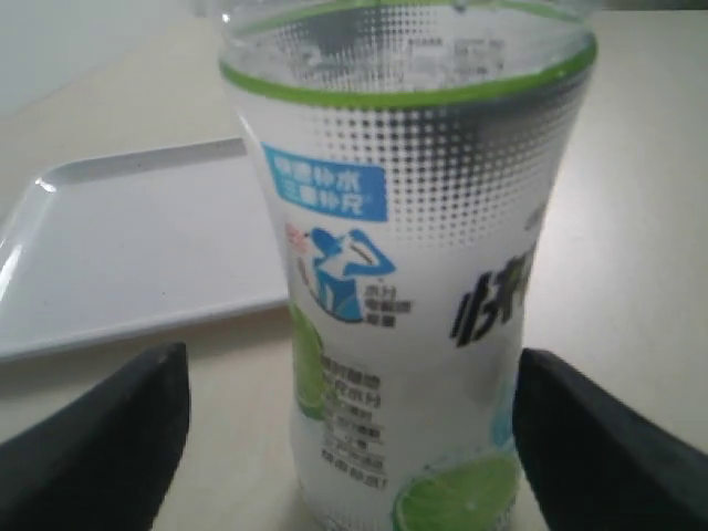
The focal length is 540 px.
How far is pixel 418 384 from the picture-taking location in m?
0.110

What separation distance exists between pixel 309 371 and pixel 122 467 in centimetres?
4.7

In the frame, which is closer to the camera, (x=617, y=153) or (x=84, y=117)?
(x=617, y=153)

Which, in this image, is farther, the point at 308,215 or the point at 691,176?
the point at 691,176

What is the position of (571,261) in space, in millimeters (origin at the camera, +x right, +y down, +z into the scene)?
(105, 10, 261)

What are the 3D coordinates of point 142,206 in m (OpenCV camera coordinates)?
(-0.123, -0.020, 0.322)

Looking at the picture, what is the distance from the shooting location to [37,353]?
8.88 inches

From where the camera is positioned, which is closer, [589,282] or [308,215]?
[308,215]

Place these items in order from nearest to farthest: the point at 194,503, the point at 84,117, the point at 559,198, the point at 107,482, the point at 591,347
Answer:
the point at 107,482
the point at 194,503
the point at 591,347
the point at 559,198
the point at 84,117

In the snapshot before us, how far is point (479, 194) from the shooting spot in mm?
85

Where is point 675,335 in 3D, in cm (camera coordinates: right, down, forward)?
(13.0, 3.8, 22.1)

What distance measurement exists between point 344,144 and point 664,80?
0.465 m

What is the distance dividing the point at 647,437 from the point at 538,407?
2.6cm

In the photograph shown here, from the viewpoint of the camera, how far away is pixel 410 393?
11.2 centimetres

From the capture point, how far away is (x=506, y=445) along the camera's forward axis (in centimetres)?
13.3

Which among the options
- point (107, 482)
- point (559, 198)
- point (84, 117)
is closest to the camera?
point (107, 482)

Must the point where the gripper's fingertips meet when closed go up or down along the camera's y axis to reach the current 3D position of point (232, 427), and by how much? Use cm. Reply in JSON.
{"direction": "down", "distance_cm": 3.4}

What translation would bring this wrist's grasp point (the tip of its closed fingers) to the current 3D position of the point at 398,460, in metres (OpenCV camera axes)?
(0.009, 0.017, 0.003)

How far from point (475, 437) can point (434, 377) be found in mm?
25

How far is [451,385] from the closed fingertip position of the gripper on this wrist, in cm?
2.1

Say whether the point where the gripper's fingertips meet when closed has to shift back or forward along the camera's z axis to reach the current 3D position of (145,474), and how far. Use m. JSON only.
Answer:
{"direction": "back", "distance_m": 0.022}

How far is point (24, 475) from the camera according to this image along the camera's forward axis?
6.9 cm

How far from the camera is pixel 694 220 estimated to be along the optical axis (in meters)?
0.284

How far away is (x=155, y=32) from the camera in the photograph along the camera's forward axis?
68.4cm

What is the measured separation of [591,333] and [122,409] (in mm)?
191

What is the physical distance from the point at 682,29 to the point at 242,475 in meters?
0.611

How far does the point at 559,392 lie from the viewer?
3.87 inches
